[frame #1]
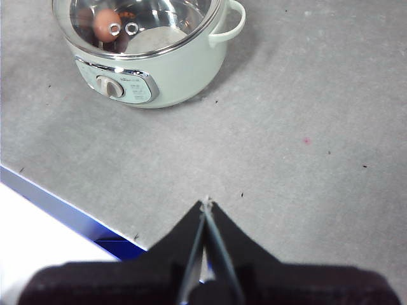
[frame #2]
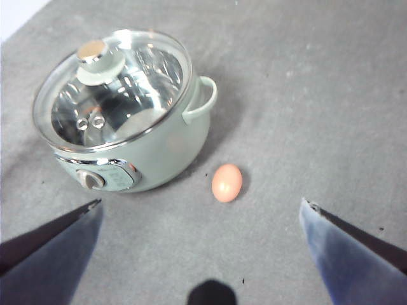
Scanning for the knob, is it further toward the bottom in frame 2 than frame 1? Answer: yes
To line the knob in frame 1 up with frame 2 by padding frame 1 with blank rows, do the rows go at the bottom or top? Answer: top
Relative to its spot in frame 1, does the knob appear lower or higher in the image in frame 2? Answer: lower
